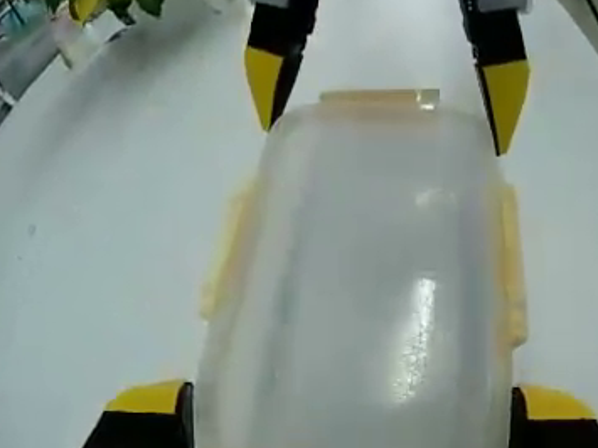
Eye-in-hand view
The real-world distance between the spot at pixel (118, 54) and the spot at pixel (568, 164) is approximately 26.9 in.
Comparing how far the spot at pixel (389, 37) and the spot at pixel (118, 54) are from the camera, the farther is the spot at pixel (118, 54).
Of the two, the spot at pixel (568, 164) and the spot at pixel (51, 288), the one nearest the camera is the spot at pixel (568, 164).
Looking through the camera, the spot at pixel (138, 159) is about 12.8 in away.
The spot at pixel (138, 159) and the spot at pixel (51, 288) are 6.0 in apart.
